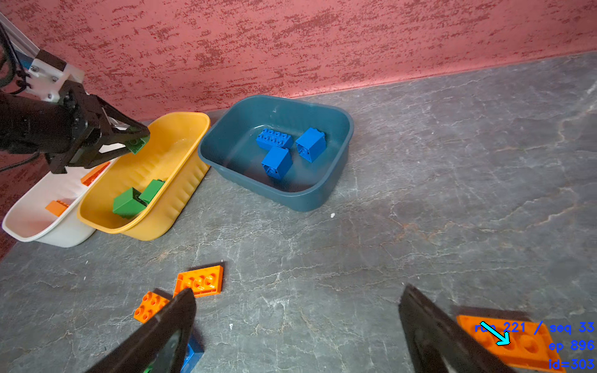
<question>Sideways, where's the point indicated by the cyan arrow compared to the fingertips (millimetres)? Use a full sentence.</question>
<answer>Compared with the fingertips, the point indicated by the cyan arrow sits off to the side by 187 mm right.</answer>
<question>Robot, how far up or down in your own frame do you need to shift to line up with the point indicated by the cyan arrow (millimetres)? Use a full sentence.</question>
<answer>The gripper's vertical error to the point indicated by the cyan arrow, expressed in its own frame, is 112 mm down.</answer>
